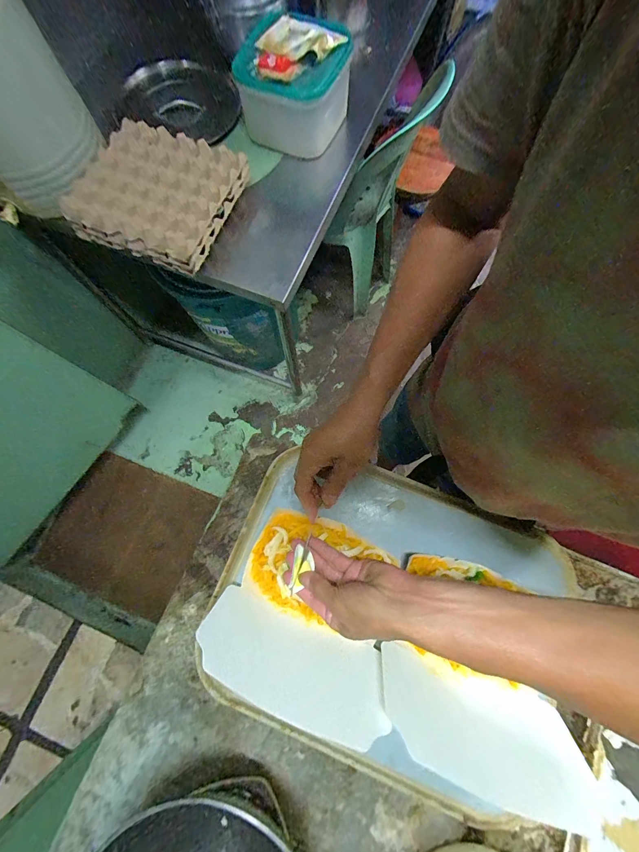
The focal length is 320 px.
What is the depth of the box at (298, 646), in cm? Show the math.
Opposite edges: (210, 610), (391, 728)
True span ≈ 24.5 cm
Span in the image = √((391 - 210)² + (728 - 610)²) = 216 px
Distance from the camera = focal length × true span / span in the image = 320 × 24.5 / 216 = 36.3 cm
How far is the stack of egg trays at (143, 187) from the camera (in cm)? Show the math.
Opposite edges: (85, 169), (228, 217)
True span ≈ 32.6 cm
Span in the image = √((228 - 85)² + (217 - 169)²) = 151 px
Distance from the camera = focal length × true span / span in the image = 320 × 32.6 / 151 = 69.1 cm
